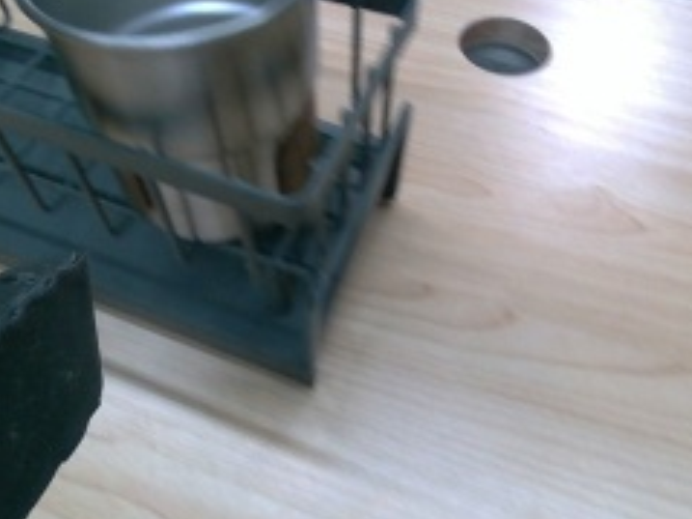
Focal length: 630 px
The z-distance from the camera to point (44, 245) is 24.3 centimeters.
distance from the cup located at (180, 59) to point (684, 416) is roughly 20.5 centimeters
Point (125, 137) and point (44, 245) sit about 10.2 centimeters from each other.
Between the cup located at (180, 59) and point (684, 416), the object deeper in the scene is point (684, 416).
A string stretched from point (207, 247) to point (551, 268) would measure 13.8 centimeters.
